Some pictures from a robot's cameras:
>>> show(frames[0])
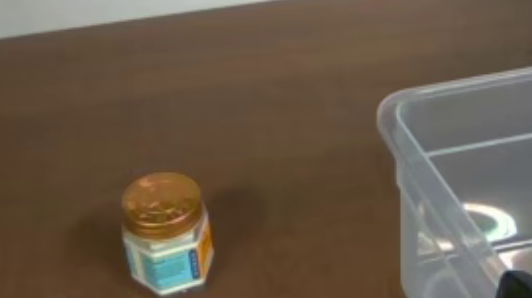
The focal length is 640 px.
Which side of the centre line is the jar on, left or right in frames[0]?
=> left
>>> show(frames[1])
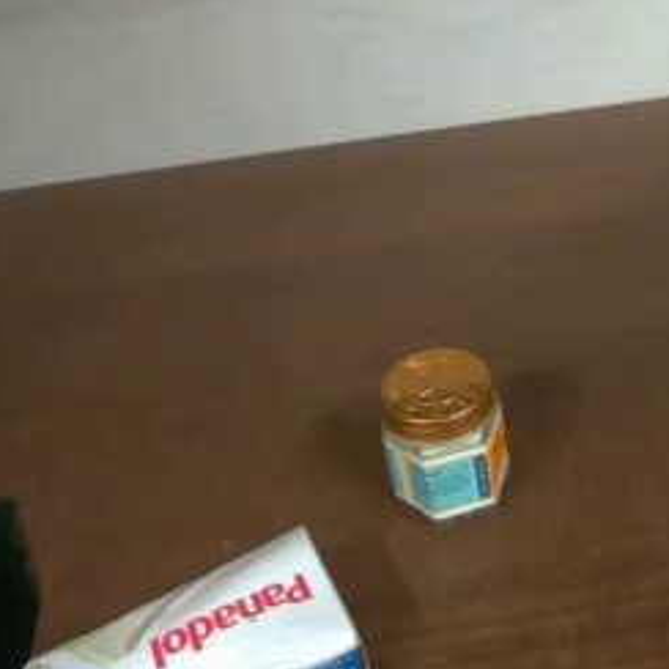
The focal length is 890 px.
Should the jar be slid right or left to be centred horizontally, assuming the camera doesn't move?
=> left
